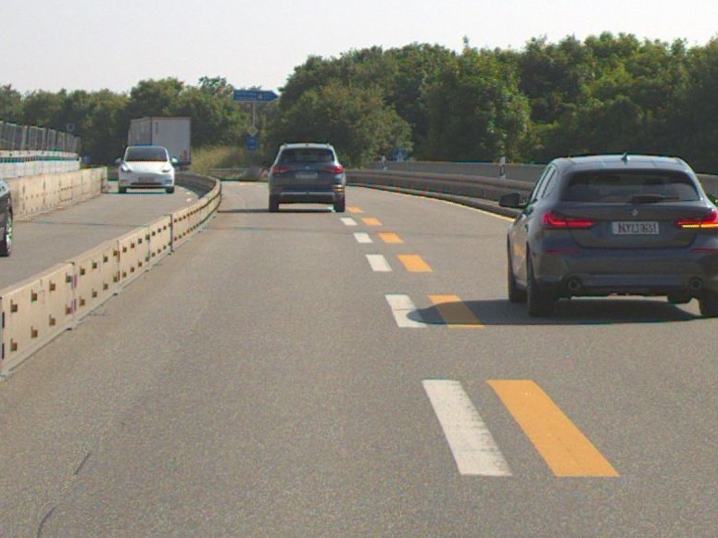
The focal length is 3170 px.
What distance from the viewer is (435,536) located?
41.5 ft

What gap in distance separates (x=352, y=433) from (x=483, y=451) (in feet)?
3.84

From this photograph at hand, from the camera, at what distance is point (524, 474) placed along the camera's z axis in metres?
15.0

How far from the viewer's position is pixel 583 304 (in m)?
27.4

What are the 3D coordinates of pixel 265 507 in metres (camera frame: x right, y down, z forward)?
(-0.40, 1.01, 13.60)

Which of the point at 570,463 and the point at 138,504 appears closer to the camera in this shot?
the point at 138,504

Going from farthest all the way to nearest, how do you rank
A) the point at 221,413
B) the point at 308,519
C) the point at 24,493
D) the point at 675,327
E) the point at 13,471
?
the point at 675,327, the point at 221,413, the point at 13,471, the point at 24,493, the point at 308,519

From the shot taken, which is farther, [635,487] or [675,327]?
[675,327]

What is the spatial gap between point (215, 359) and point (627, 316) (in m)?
6.91

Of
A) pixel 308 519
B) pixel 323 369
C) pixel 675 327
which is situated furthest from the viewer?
pixel 675 327

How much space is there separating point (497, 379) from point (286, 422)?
136 inches

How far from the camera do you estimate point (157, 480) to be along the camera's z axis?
580 inches

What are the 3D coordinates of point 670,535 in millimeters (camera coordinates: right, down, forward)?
(1248, 1061, 12743)

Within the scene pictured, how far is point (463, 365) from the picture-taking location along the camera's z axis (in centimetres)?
2230

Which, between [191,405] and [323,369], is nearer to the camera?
[191,405]

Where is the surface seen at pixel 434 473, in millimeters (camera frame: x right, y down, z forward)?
(361, 962, 15017)

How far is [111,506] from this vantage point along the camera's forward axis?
45.9 feet

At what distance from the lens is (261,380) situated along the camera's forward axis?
20724mm

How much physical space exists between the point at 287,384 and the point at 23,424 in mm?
3297

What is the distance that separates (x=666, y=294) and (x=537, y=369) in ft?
18.1

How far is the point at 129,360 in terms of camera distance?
73.7 feet

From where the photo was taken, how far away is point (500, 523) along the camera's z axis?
13.1 meters

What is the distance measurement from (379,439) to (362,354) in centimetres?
659
